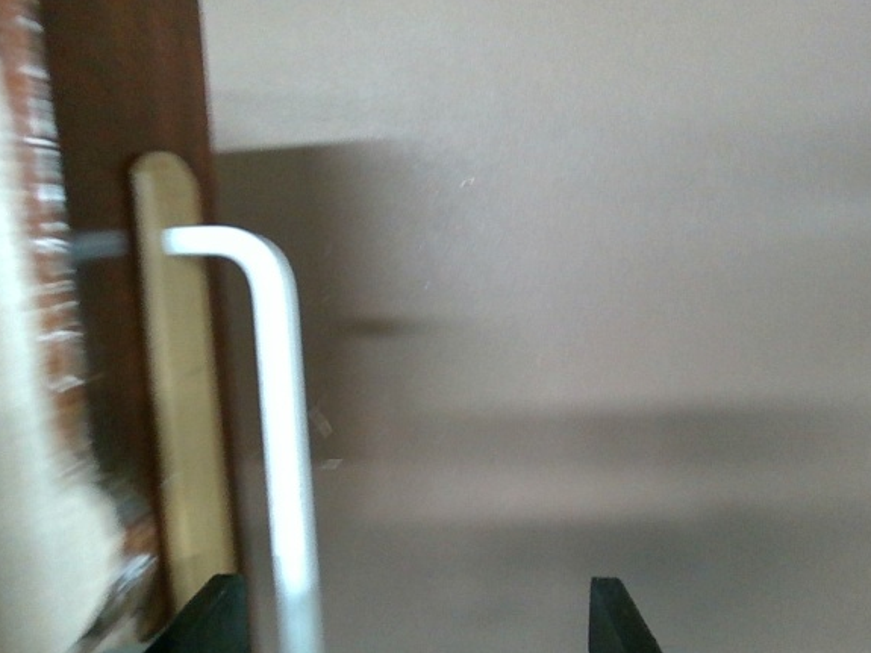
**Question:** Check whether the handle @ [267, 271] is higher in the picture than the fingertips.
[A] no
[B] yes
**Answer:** B

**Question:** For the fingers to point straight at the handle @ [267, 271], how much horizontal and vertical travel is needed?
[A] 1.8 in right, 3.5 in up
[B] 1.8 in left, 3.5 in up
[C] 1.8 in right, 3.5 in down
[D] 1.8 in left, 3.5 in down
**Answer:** B

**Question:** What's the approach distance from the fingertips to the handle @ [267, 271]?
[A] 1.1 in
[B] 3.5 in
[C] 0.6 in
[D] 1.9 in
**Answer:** C

